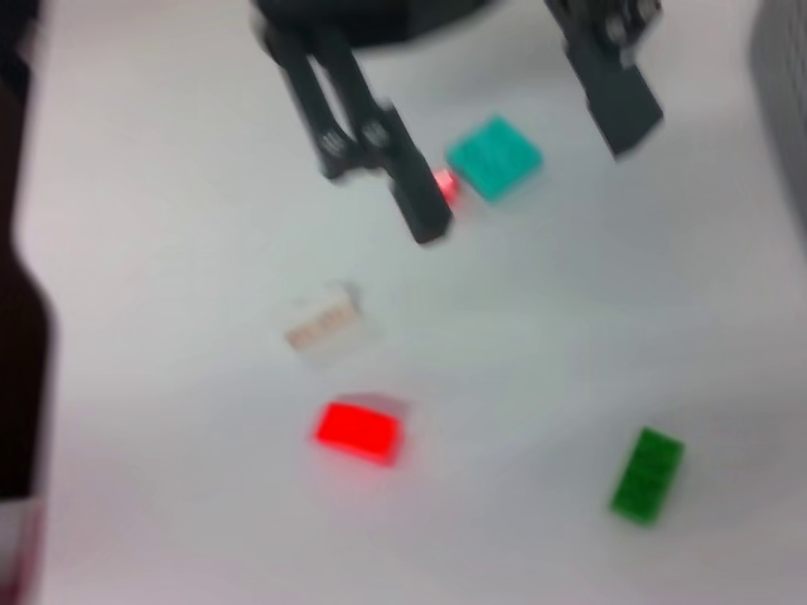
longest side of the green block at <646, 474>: 0.035 metres
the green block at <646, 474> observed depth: 0.272 metres
